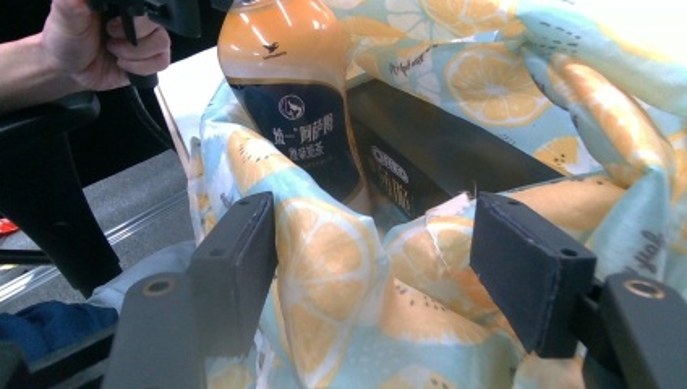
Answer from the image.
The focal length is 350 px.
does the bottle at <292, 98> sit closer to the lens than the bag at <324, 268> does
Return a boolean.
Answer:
False
